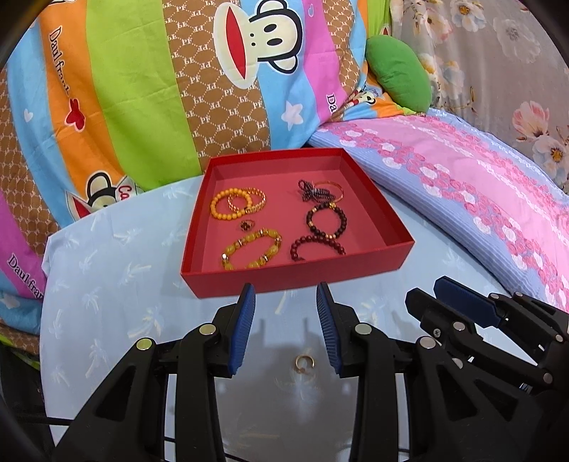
Pixel x=373, y=70 sits 0.576 m from the camera.
The range from the camera to pixel x=462, y=204 is 0.275 m.
Measured from the camera, pixel x=269, y=205 is 0.329 m away.
Of pixel x=274, y=105 and pixel x=449, y=132, the one farther from the camera is pixel x=449, y=132.
The distance separating pixel x=373, y=70 and pixel x=118, y=156 is roughly 0.803 m.
The depth gap between pixel x=118, y=156 and the farther pixel x=270, y=87 is 0.060 m.
